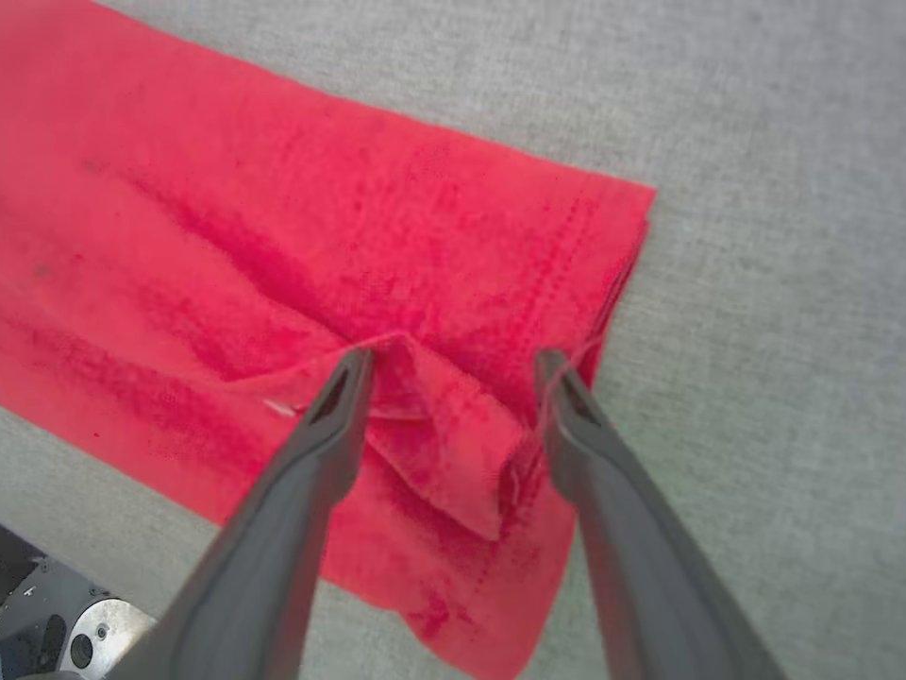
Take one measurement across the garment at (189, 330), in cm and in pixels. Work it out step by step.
True size ≈ 13.9 cm
Opposite edges: (140, 480), (274, 75)
Size in the image = √((274 − 140)² + (480 − 75)²) = 427 px
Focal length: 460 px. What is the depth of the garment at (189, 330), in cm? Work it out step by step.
Distance = focal length × true size ÷ size in the image = 460 × 13.9 ÷ 427 = 15.0 cm
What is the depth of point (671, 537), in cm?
6.5
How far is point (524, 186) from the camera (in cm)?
12.2
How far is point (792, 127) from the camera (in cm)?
11.8
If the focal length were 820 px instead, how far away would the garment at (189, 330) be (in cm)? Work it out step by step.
Distance = focal length × true size ÷ size in the image = 820 × 13.9 ÷ 427 = 26.7 cm
